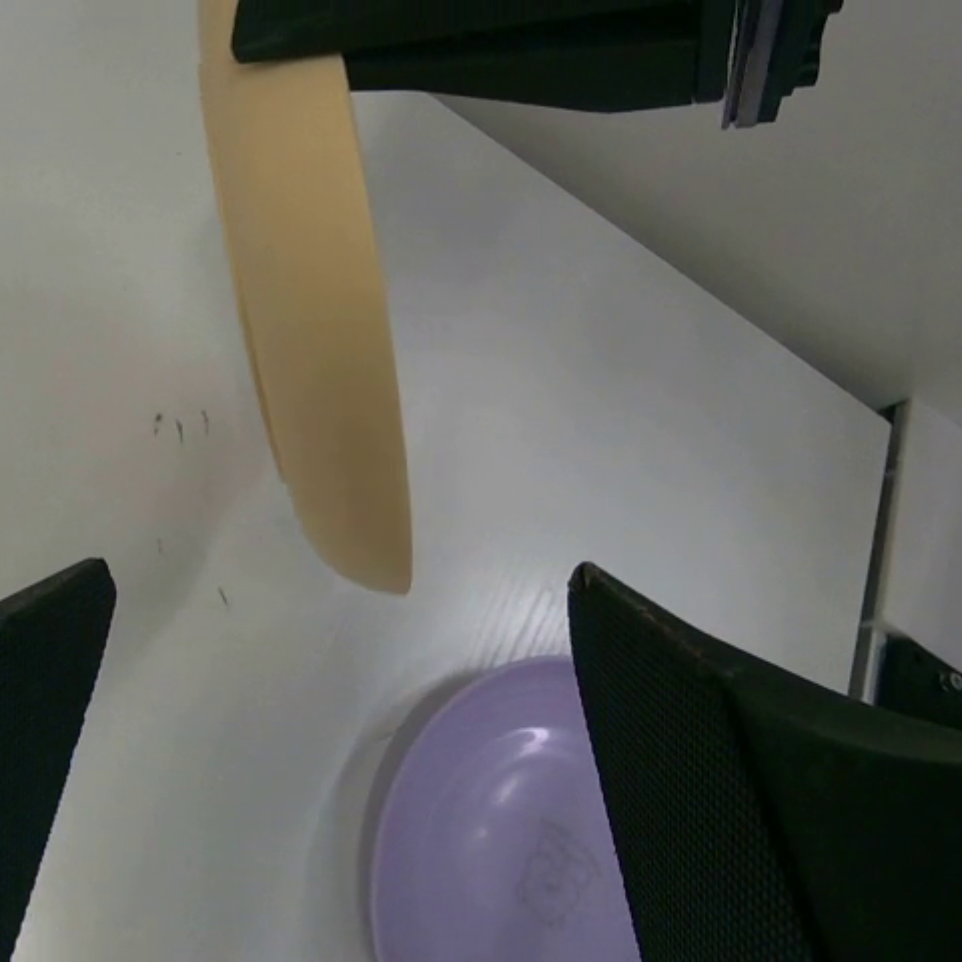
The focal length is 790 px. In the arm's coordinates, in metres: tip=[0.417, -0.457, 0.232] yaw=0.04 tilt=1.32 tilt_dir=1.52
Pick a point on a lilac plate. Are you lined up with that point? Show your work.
Lilac plate: at (494, 870)
Where the gripper would land if it went straight down: (193, 720)
Error right in the picture ≈ 0.138 m
Error up in the picture ≈ -0.057 m
Picture right, in the arm's axes = (cos(yaw), sin(yaw)) = (cos(0.04), sin(0.04)) = (0.999, 0.040)
Picture up, in the arm's axes = (-sin(yaw), cos(yaw)) = (-0.040, 0.999)
Move = error right * picture right + error up * picture up = 0.138 * (0.999, 0.040) + (-0.057) * (-0.040, 0.999) = (0.140, -0.051) m
Goal = tip + move = (0.417, -0.457) + (0.140, -0.051) = (0.557, -0.508) m
Distance to move = sqrt(0.140^2 + (-0.051)^2) = 0.149 m
Lined up (within 0.02 m)? 0.149 >= 0.02, so no
